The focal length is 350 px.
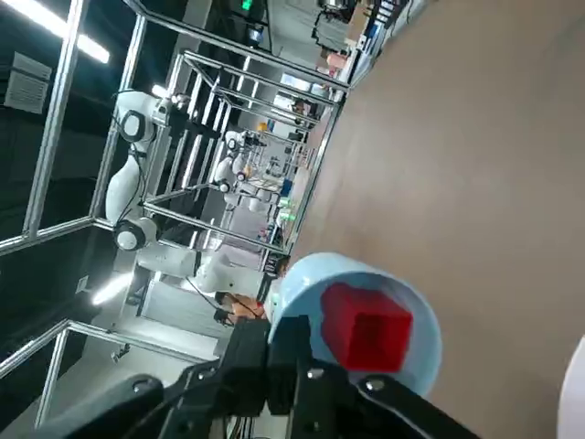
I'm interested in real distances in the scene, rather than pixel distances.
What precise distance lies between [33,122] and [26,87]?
0.373 metres

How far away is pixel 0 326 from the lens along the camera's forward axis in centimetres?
355.4

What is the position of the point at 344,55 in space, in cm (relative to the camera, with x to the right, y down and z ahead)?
(40.0, -137.7, 288.5)

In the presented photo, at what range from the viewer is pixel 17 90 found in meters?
2.884

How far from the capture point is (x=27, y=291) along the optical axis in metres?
3.779

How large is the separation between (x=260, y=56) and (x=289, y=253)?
1.293m

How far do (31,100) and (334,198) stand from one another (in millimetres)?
3144

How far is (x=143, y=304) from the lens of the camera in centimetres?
527.2

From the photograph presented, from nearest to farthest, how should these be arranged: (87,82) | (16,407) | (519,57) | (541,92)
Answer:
(541,92) → (519,57) → (87,82) → (16,407)

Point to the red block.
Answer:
(367,327)

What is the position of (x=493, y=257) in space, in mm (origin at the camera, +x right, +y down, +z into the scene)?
(184, 32, 327)

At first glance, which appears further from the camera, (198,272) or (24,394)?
(24,394)

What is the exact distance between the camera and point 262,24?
643.2cm

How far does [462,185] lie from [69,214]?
4.520 meters

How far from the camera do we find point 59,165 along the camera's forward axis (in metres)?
3.627

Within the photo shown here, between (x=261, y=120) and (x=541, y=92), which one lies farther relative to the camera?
(x=261, y=120)

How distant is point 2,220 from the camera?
3.197 m

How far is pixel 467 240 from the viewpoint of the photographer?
378 mm
